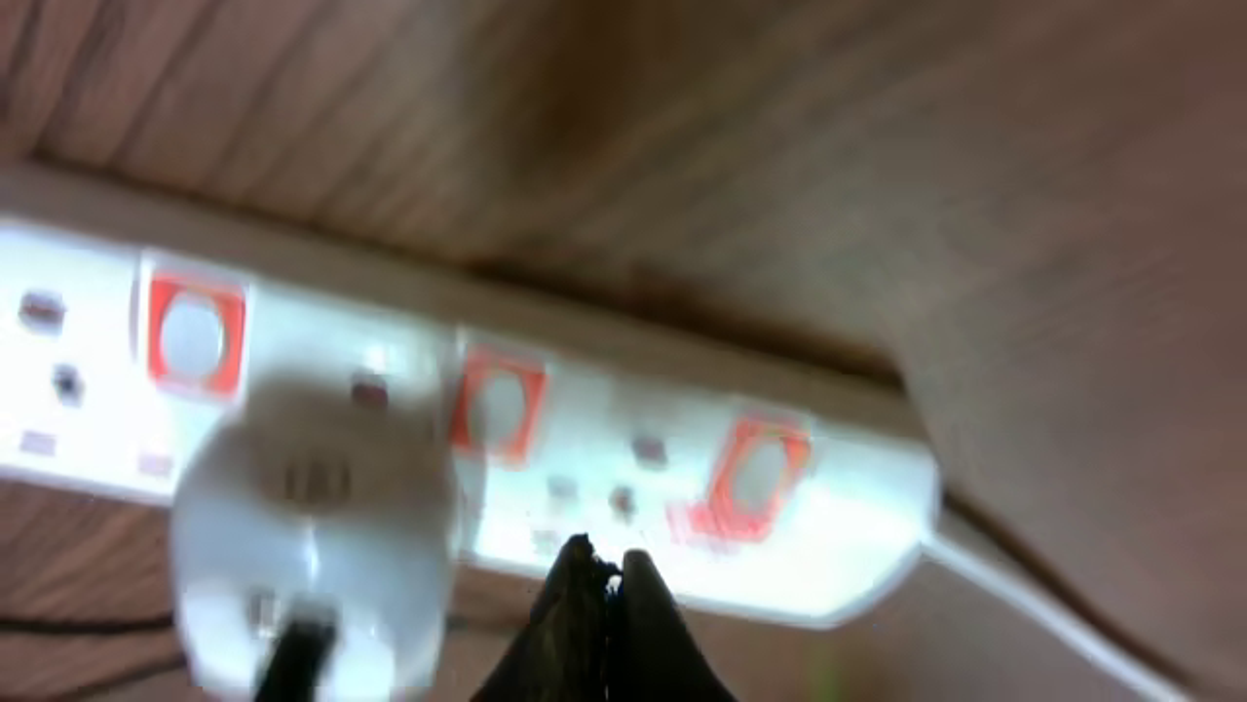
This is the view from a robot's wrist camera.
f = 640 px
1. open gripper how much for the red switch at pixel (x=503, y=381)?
15 mm
